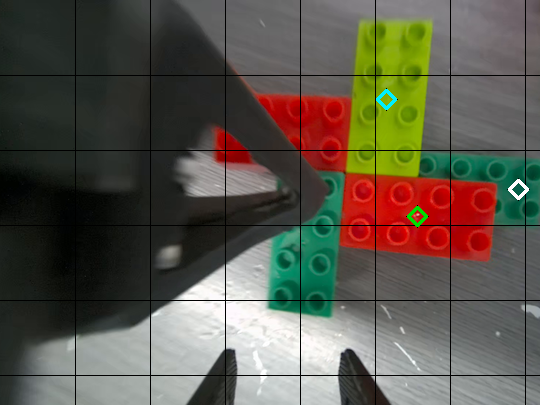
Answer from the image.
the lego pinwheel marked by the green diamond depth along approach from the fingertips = 3.1 centimeters
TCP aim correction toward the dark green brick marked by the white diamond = Right by 10.3 centimeters, up by 5.0 centimeters
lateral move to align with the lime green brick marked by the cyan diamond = Right by 3.9 centimeters
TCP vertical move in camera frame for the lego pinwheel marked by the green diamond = Up
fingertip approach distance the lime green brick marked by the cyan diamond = 5.3 centimeters
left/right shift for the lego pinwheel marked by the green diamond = Right by 5.2 centimeters
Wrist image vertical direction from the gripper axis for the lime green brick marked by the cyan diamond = Up
